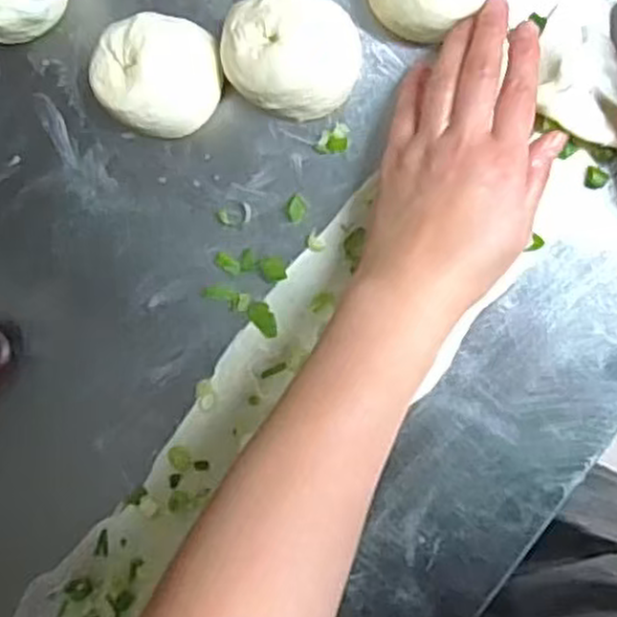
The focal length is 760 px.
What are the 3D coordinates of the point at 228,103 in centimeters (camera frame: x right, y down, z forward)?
(-4.9, -12.6, 45.2)

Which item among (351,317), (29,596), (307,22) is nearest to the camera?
(351,317)

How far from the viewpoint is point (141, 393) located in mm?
470

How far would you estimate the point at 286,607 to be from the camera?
11.86 inches

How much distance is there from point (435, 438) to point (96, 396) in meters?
0.208

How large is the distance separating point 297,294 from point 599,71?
0.690 ft

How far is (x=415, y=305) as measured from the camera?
361mm

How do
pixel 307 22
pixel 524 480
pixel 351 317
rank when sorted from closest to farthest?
1. pixel 351 317
2. pixel 307 22
3. pixel 524 480

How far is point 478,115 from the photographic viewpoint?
372 mm

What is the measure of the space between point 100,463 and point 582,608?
1.066ft

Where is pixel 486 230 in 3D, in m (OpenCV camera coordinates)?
(0.087, -0.039, 0.369)

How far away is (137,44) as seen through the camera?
40.1 centimetres

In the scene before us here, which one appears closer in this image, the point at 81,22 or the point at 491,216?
the point at 491,216

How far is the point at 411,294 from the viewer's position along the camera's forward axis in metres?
0.362

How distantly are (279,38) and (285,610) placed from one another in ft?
0.904

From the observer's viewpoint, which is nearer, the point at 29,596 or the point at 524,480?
the point at 524,480

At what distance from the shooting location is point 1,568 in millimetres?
525

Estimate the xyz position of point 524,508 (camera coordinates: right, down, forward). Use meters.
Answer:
(0.122, 0.111, 0.447)

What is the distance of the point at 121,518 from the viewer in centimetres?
47.7

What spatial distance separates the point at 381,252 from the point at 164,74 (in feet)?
0.523

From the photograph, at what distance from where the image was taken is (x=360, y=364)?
0.349 metres

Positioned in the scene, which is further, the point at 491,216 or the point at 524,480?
the point at 524,480

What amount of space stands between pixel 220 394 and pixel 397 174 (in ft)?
0.562
